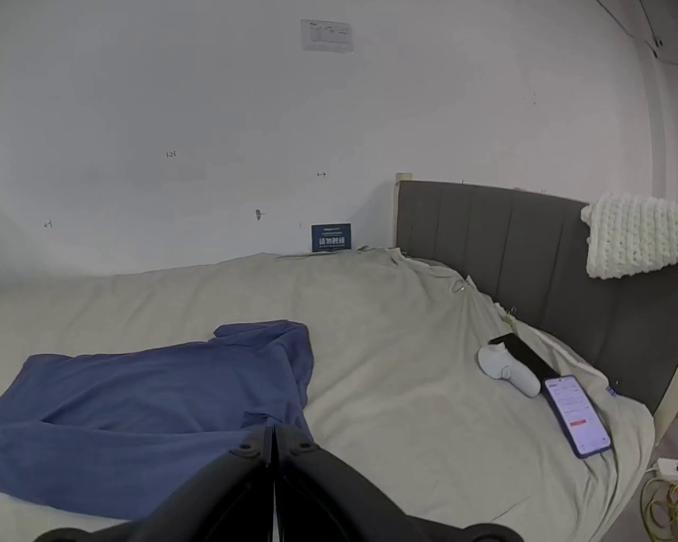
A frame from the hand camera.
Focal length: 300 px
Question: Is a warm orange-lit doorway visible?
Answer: No.

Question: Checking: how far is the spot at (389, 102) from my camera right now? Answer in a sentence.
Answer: The spot at (389, 102) lies at roughly 121.7 cm from the camera.

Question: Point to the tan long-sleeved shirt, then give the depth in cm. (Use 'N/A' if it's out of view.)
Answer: N/A

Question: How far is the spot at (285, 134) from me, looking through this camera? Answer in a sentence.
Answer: The distance from the camera to the spot at (285, 134) is 113.2 cm.

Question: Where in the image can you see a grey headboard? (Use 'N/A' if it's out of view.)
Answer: (540, 264)

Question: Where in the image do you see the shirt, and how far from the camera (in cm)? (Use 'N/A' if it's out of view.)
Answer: (144, 408), 34.4 cm

